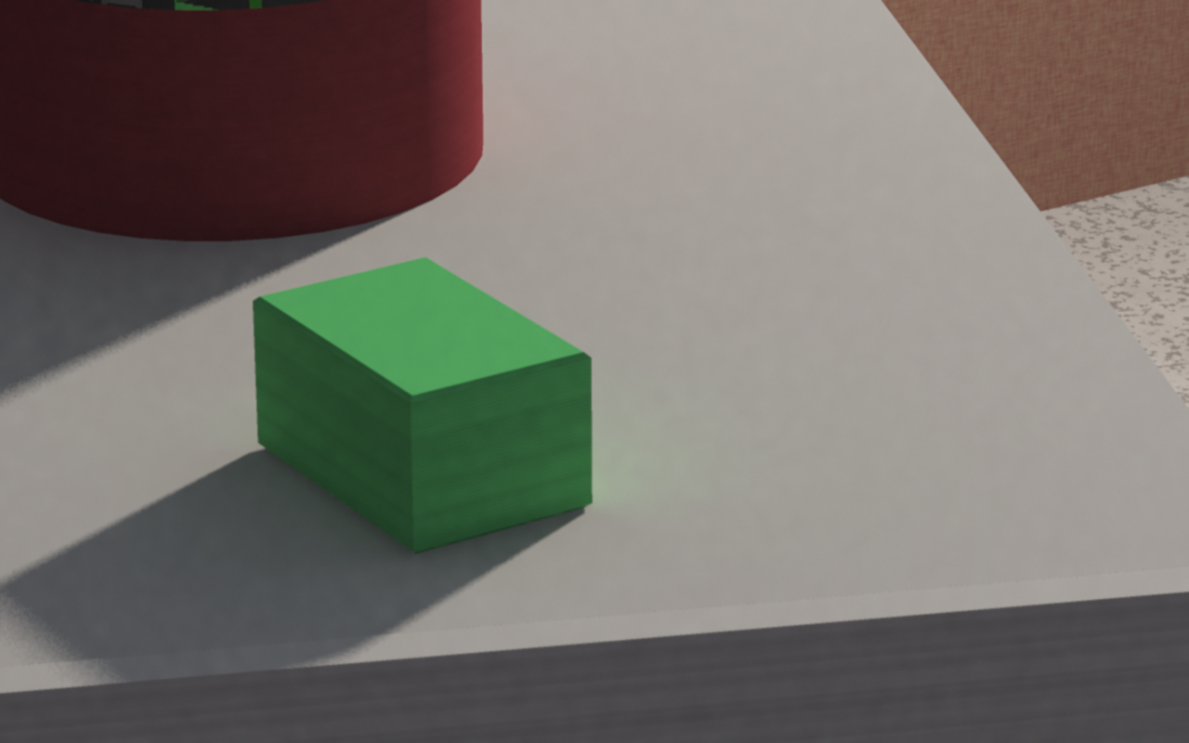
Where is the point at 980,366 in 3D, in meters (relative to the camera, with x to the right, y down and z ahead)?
(0.059, -0.001, 0.705)

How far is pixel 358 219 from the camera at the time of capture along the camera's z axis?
76.1cm

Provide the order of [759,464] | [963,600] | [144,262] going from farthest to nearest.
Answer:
[144,262] > [759,464] > [963,600]

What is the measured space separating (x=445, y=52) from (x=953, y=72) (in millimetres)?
3808

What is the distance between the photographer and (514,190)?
776 millimetres

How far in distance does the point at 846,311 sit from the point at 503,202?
7.4 cm

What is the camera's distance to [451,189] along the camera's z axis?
0.776 metres

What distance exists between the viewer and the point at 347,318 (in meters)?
0.660

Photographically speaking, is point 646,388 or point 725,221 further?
point 725,221

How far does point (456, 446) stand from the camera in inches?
25.22

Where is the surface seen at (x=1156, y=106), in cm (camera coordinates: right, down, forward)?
(57.6, -27.2, 470.6)

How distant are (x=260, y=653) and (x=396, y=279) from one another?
0.080m

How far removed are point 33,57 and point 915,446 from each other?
171 millimetres

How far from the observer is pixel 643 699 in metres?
0.622

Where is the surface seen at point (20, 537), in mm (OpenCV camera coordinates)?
(-81, 23, 650)

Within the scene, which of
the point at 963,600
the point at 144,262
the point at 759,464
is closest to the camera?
the point at 963,600

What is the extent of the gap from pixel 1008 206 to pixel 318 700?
201 mm

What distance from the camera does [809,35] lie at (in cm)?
84.9

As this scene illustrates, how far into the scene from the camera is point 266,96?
0.746 meters

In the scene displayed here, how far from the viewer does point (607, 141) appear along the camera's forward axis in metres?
0.797

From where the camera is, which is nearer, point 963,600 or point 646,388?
point 963,600
